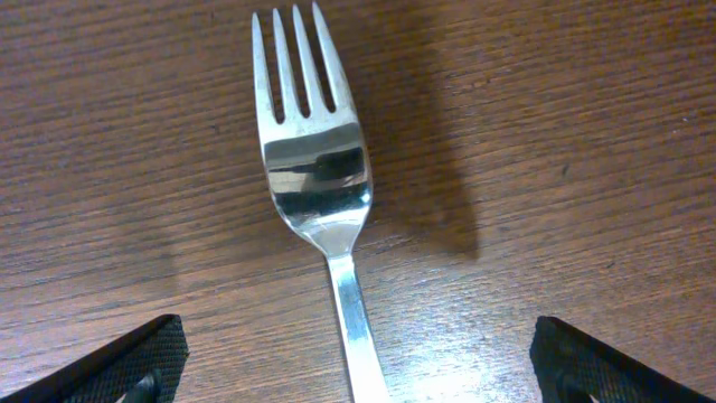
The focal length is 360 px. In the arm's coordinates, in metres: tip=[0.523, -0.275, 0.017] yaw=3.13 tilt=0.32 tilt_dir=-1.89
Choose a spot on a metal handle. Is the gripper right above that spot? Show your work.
Metal handle: pixel (361, 367)
Going straight down, the gripper lands at: (349, 310)
Error right in the picture ≈ 0.004 m
Error up in the picture ≈ -0.021 m
Picture right, in the arm's axes = (cos(yaw), sin(yaw)) = (cos(3.13), sin(3.13)) = (-1.000, 0.012)
Picture up, in the arm's axes = (-sin(yaw), cos(yaw)) = (-0.012, -1.000)
Move = error right × picture right + error up × picture up = 0.004 × (-1.000, 0.012) + (-0.021) × (-0.012, -1.000) = (-0.004, 0.021) m
Target = tip + move = (0.523, -0.275) + (-0.004, 0.021) = (0.519, -0.254) m
Length of the move = √((-0.004)² + 0.021²) = 0.021 m
Lined up (within 0.02 m)? 0.021 ≥ 0.02, so no
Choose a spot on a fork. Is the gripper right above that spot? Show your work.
Fork: pixel (314, 151)
Going straight down, the gripper lands at: (349, 310)
Error right in the picture ≈ -0.010 m
Error up in the picture ≈ 0.047 m
Picture right, in the arm's axes = (cos(yaw), sin(yaw)) = (cos(3.13), sin(3.13)) = (-1.000, 0.012)
Picture up, in the arm's axes = (-sin(yaw), cos(yaw)) = (-0.012, -1.000)
Move = error right × picture right + error up × picture up = -0.010 × (-1.000, 0.012) + 0.047 × (-0.012, -1.000) = (0.009, -0.047) m
Target = tip + move = (0.523, -0.275) + (0.009, -0.047) = (0.532, -0.322) m
Length of the move = √(0.009² + (-0.047)²) = 0.048 m
Lined up (within 0.02 m)? 0.048 ≥ 0.02, so no
